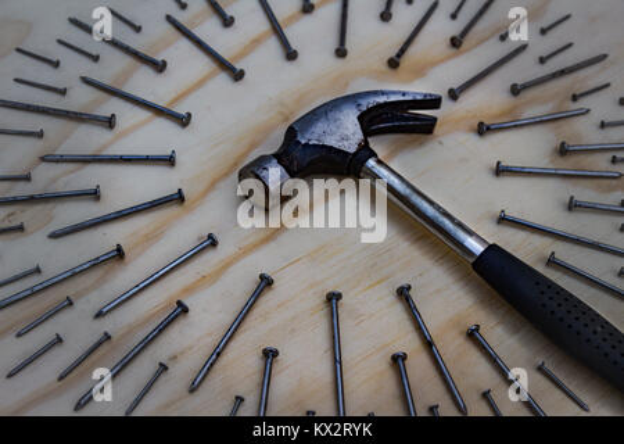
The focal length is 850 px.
From the image, the width of the hammer neck is estimated at 1.5 cm.
Taking its longest dimension, the hammer neck measures about 8.6 cm.
The longest measurement of the hammer head is around 13.3 cm.
